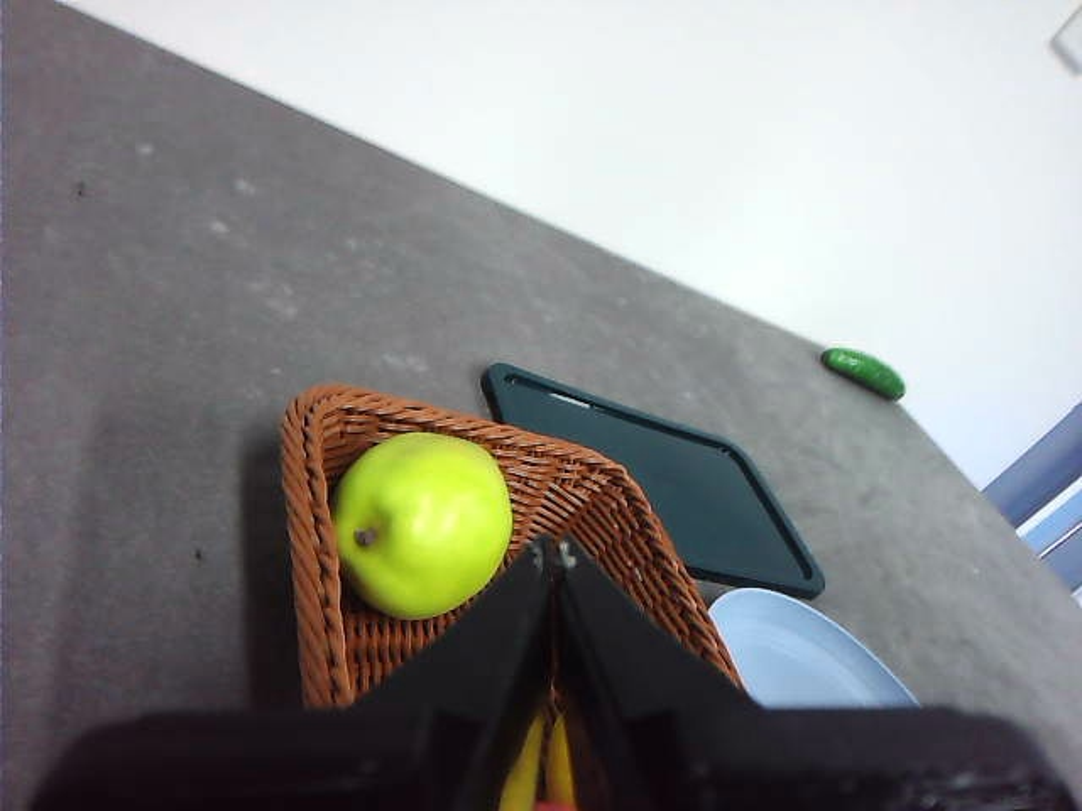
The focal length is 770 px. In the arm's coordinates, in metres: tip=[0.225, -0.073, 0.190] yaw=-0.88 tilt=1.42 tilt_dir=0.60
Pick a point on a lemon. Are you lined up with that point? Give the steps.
Lemon: at (528, 772)
Spot straight below the gripper: below the picture
Offset right in the picture ≈ 0.000 m
Offset up in the picture ≈ -0.027 m, after correcting for the viewing angle (in raw pixels, the point is above the landing spot)
Picture right, in the arm's axes = (cos(yaw), sin(yaw)) = (cos(-0.88), sin(-0.88)) = (0.637, -0.771)
Picture up, in the arm's axes = (-sin(yaw), cos(yaw)) = (0.771, 0.637)
Move = offset right * picture right + offset up * picture up = 0.000 * (0.637, -0.771) + (-0.027) * (0.771, 0.637) = (-0.021, -0.017) m
New position = tip + move = (0.225, -0.073) + (-0.021, -0.017) = (0.204, -0.090) m
Length of the move = sqrt((-0.021)^2 + (-0.017)^2) = 0.027 m
Lined up (within 0.02 m)? 0.027 >= 0.02, so no
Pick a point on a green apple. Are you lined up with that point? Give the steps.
Green apple: at (425, 526)
Spot straight below the gripper: below the picture
Offset right in the picture ≈ 0.007 m
Offset up in the picture ≈ 0.129 m
Picture right, in the arm's axes = (cos(yaw), sin(yaw)) = (cos(-0.88), sin(-0.88)) = (0.637, -0.771)
Picture up, in the arm's axes = (-sin(yaw), cos(yaw)) = (0.771, 0.637)
Move = offset right * picture right + offset up * picture up = 0.007 * (0.637, -0.771) + 0.129 * (0.771, 0.637) = (0.104, 0.077) m
New position = tip + move = (0.225, -0.073) + (0.104, 0.077) = (0.329, 0.004) m
Length of the move = sqrt(0.104^2 + 0.077^2) = 0.129 m
Lined up (within 0.02 m)? 0.129 >= 0.02, so no
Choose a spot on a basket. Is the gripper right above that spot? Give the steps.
Basket: at (323, 560)
Spot straight below the gripper: below the picture
Offset right in the picture ≈ -0.022 m
Offset up in the picture ≈ 0.102 m
Picture right, in the arm's axes = (cos(yaw), sin(yaw)) = (cos(-0.88), sin(-0.88)) = (0.637, -0.771)
Picture up, in the arm's axes = (-sin(yaw), cos(yaw)) = (0.771, 0.637)
Move = offset right * picture right + offset up * picture up = -0.022 * (0.637, -0.771) + 0.102 * (0.771, 0.637) = (0.065, 0.082) m
New position = tip + move = (0.225, -0.073) + (0.065, 0.082) = (0.290, 0.009) m
Length of the move = sqrt(0.065^2 + 0.082^2) = 0.105 m
Lined up (within 0.02 m)? 0.105 >= 0.02, so no
